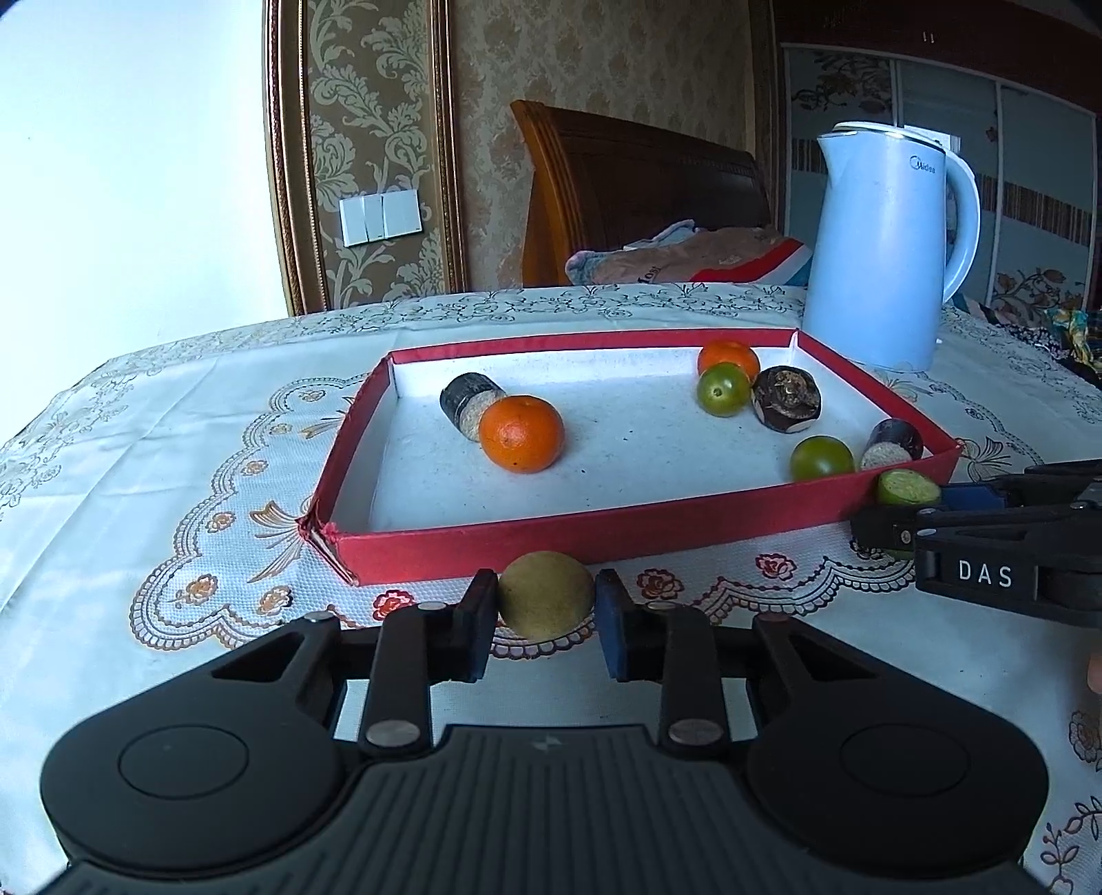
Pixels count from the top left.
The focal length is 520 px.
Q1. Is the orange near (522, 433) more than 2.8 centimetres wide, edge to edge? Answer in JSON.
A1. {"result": true}

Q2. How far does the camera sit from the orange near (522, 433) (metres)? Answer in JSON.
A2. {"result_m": 0.25}

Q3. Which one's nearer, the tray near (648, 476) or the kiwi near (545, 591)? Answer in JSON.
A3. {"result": "kiwi"}

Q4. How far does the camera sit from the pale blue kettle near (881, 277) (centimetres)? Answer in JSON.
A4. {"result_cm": 38}

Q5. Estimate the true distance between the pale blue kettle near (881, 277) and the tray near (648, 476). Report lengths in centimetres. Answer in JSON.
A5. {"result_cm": 33}

